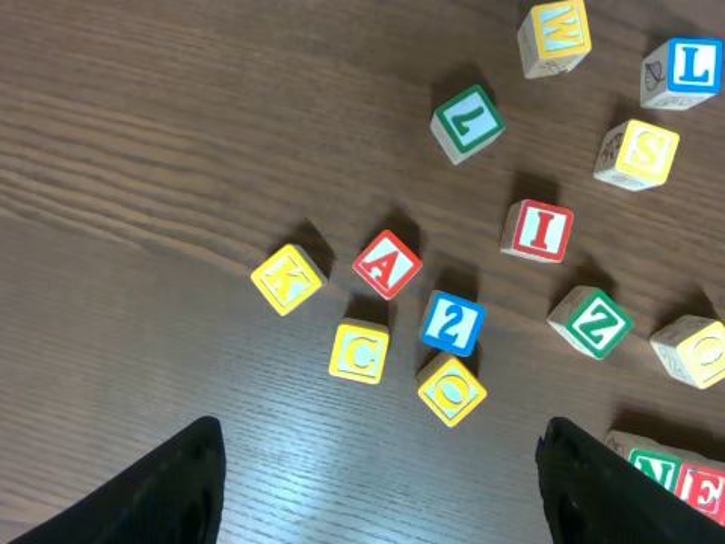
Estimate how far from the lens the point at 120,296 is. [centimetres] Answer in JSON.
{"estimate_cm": 31.3}
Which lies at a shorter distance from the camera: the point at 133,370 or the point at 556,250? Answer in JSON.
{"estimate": "point at 556,250"}
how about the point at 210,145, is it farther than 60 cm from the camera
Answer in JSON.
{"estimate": false}
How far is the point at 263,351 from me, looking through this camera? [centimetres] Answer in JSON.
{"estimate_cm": 31.0}
